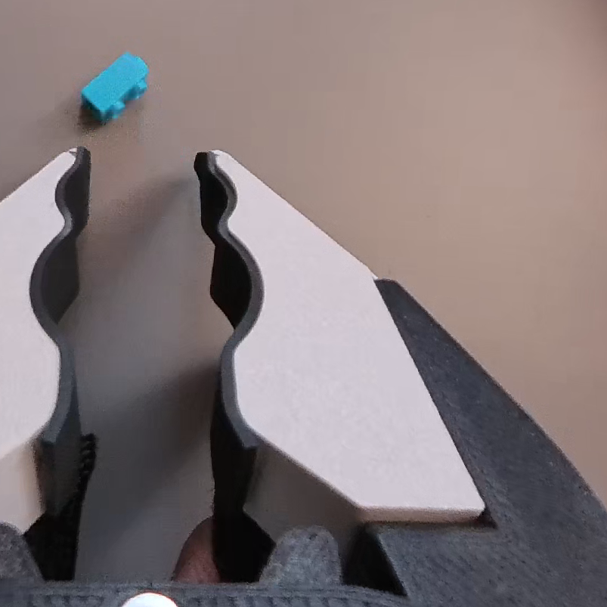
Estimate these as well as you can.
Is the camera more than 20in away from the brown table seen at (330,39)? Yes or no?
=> no
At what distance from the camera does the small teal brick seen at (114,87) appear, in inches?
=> About 5.5in.
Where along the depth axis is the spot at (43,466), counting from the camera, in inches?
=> The depth is 2.7in.
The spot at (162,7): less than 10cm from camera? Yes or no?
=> no
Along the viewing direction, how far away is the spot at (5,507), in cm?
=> Maybe 6.6cm.
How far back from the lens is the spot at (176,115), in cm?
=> The spot at (176,115) sits about 15.2cm away.
